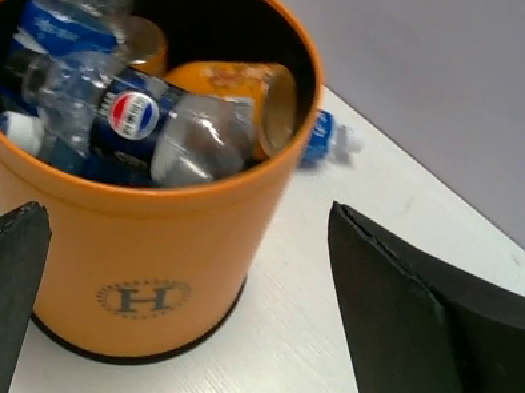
How much is the width of the small bottle at 109,109, in cm? Answer in a sentence.
Answer: The width of the small bottle at 109,109 is 5.0 centimeters.
longest dimension the small bottle at 109,109
Answer in cm. Answer in a sentence.
Answer: A ruler laid along the small bottle at 109,109 would read about 15.6 centimeters.
Distance between the tall orange bin at 145,273 and the small bottle at 109,109 please
Answer in cm. Answer in a sentence.
Answer: The distance of the tall orange bin at 145,273 from the small bottle at 109,109 is about 10.7 centimeters.
So how far away from us is the small bottle at 109,109 in this picture, in cm? Answer in a sentence.
Answer: In this image, the depth of the small bottle at 109,109 is roughly 28.6 centimeters.
